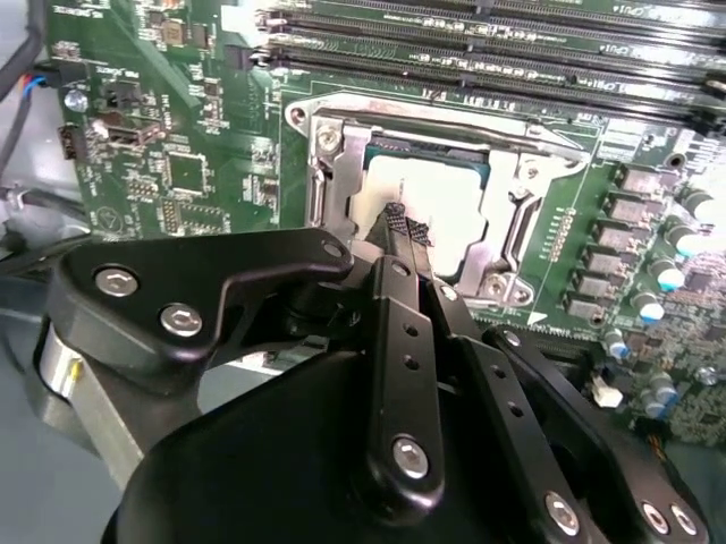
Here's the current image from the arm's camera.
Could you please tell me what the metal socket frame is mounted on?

A green circuit board

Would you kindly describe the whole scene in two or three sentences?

A black robotic gripper with dark textured fingertips reaches over a green computer motherboard. Its tips are at a processor held in a silver metal socket frame. Long dark memory slots run along the top, and a row of small cylindrical components sits on the right.

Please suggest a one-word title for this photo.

Robotics

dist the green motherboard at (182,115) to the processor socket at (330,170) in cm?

5.9 cm

